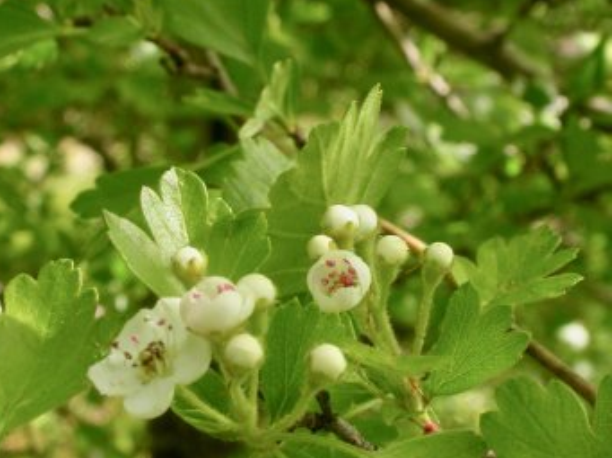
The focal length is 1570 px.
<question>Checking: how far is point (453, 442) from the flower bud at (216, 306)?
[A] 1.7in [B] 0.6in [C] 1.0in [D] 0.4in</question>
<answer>A</answer>
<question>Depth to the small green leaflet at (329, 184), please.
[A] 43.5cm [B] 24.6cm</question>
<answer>B</answer>
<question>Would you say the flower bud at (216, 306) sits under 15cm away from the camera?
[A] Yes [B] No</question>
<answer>B</answer>
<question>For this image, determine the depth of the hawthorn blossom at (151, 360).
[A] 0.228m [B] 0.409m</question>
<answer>A</answer>
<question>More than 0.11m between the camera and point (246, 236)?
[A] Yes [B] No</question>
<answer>A</answer>
